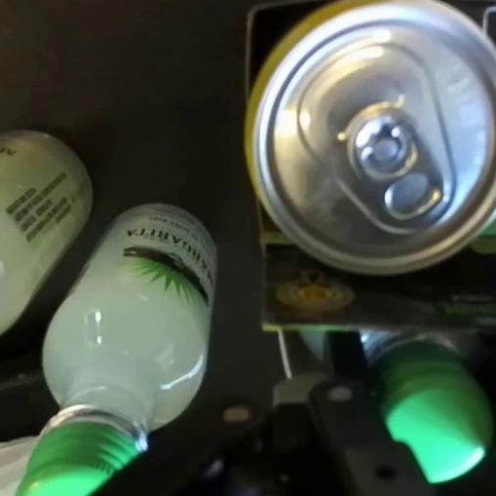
the yellow-sided can near (383, 102), width
2.2 in
depth of the yellow-sided can near (383, 102)
5.8 in
